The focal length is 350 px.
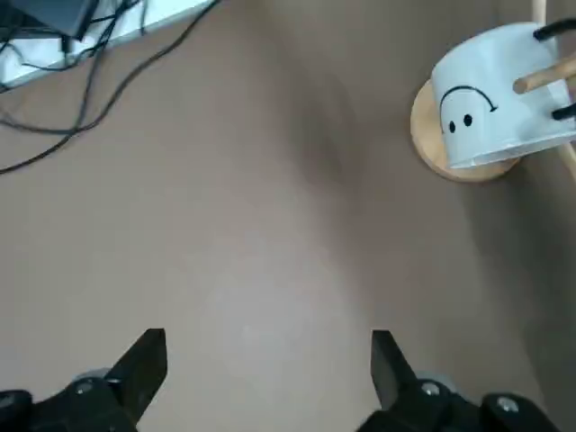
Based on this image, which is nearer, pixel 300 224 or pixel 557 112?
pixel 557 112

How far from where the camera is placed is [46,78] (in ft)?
1.56

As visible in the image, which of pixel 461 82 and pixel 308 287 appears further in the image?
pixel 308 287

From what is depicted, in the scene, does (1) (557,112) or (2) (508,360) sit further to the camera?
(2) (508,360)

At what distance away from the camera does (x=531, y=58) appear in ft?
0.79

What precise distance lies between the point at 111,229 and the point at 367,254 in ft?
1.16

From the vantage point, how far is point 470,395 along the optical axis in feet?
1.53

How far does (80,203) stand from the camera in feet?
1.58

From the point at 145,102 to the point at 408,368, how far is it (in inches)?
18.72

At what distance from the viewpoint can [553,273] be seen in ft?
1.48

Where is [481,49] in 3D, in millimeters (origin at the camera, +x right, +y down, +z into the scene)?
(141, -125, 253)

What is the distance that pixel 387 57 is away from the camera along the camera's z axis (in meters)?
0.45

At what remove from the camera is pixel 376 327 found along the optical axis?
46.8 cm

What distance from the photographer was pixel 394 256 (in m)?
0.46

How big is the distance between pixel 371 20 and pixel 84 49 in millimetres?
386

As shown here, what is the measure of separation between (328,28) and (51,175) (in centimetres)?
42.5

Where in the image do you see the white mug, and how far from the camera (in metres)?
[501,106], 0.247 metres

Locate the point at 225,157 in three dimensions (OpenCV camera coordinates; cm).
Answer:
(-8.6, -8.6, 46.7)
